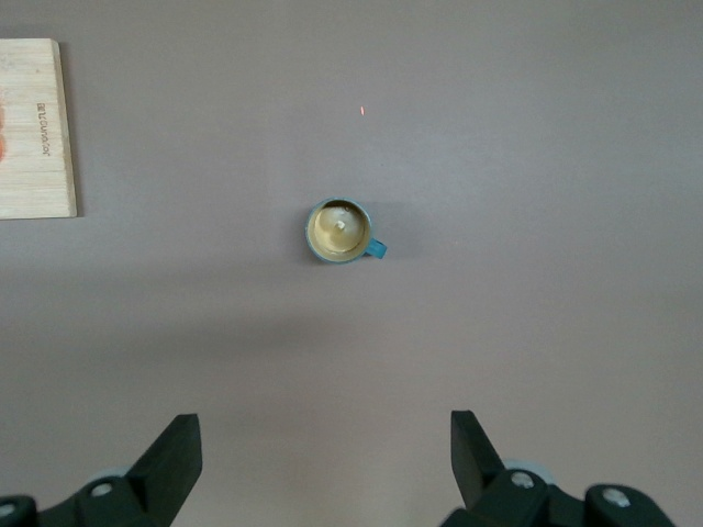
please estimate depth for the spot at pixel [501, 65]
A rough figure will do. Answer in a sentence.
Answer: From the viewpoint of this photo, the spot at pixel [501, 65] is 59 cm away.
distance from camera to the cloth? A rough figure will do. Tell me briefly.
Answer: I don't see any cloth in this image.
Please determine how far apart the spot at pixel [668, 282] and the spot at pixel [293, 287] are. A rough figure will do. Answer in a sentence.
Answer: The straight-line distance between the spot at pixel [668, 282] and the spot at pixel [293, 287] is 56 cm.
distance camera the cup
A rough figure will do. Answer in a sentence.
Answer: The z-distance from the camera to the cup is 61 cm.
